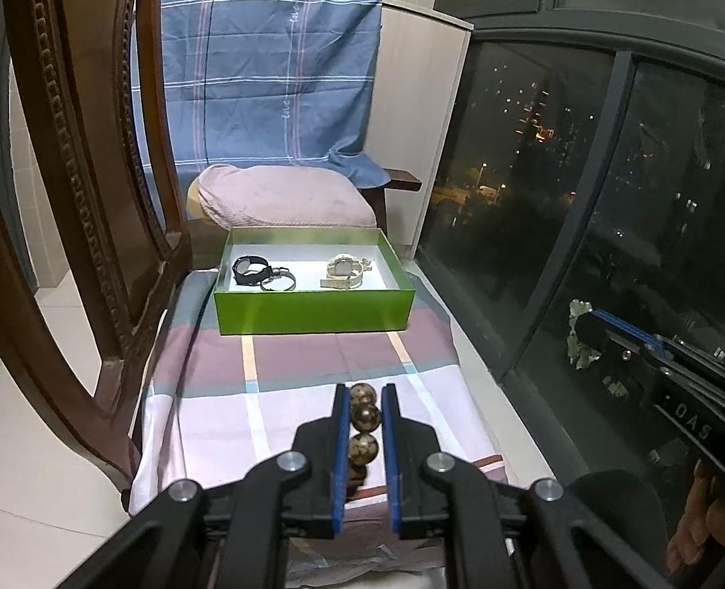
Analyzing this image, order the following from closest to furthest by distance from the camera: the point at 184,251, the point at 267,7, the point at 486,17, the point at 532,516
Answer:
the point at 532,516
the point at 184,251
the point at 267,7
the point at 486,17

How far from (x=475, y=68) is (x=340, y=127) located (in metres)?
0.61

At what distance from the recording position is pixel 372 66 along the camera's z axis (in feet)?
3.51

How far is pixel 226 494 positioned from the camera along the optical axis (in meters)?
0.07

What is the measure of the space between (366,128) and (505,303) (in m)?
0.80

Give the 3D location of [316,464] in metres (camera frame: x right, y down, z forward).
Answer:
(-0.012, 0.042, 0.081)

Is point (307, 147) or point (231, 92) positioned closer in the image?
point (231, 92)

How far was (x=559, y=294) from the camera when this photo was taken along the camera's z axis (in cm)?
85.5

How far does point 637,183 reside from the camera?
0.60m

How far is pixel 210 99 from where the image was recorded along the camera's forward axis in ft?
3.18

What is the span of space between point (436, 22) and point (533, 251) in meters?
0.94

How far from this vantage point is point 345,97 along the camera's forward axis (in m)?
1.11

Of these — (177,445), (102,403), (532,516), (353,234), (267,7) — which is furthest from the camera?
(267,7)

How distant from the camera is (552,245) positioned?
2.920 feet

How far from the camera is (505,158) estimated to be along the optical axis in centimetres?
106.5

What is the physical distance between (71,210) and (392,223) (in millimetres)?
1395

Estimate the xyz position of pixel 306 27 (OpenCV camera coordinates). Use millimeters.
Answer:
(-189, -905, 935)

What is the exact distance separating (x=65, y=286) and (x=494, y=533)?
1579 millimetres

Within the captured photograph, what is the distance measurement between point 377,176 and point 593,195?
68.8cm

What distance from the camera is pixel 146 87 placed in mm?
350

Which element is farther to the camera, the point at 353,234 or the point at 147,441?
the point at 353,234

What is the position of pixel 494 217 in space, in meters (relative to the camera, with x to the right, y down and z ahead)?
(0.457, -0.269, 1.148)

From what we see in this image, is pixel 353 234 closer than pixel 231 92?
Yes
